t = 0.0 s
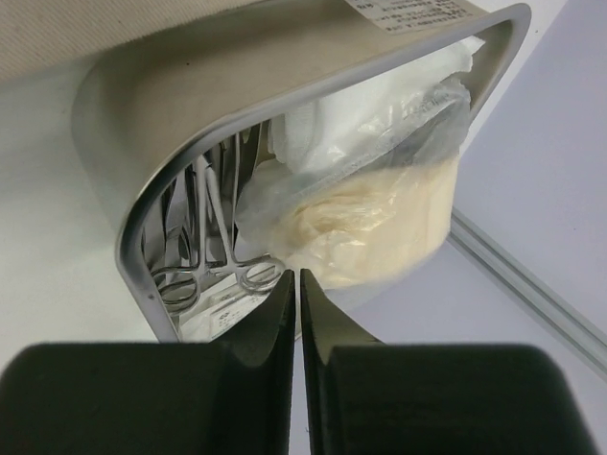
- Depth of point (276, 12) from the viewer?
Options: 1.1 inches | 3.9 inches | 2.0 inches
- 3.9 inches
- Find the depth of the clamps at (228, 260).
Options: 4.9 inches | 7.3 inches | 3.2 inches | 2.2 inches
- 7.3 inches
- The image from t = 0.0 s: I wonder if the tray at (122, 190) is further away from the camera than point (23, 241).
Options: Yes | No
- No
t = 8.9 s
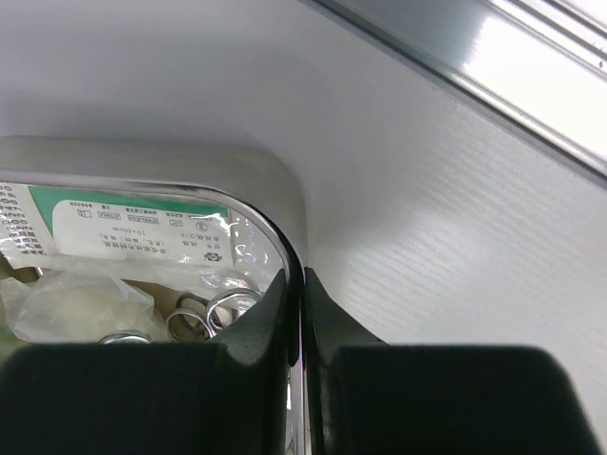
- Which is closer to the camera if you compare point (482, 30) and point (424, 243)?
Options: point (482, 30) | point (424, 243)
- point (482, 30)
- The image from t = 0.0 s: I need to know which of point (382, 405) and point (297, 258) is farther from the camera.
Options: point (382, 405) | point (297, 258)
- point (297, 258)
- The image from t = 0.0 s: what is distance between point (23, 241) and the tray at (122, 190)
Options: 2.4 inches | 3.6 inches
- 2.4 inches
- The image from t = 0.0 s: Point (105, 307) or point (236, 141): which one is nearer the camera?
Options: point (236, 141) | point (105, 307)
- point (236, 141)
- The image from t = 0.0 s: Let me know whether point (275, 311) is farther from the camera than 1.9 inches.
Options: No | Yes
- Yes
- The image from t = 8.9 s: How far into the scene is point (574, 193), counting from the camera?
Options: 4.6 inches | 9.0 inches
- 4.6 inches
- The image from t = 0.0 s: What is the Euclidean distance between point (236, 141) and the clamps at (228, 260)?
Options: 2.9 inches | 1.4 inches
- 2.9 inches
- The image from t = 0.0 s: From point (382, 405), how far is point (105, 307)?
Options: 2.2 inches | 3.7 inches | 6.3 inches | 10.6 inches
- 6.3 inches
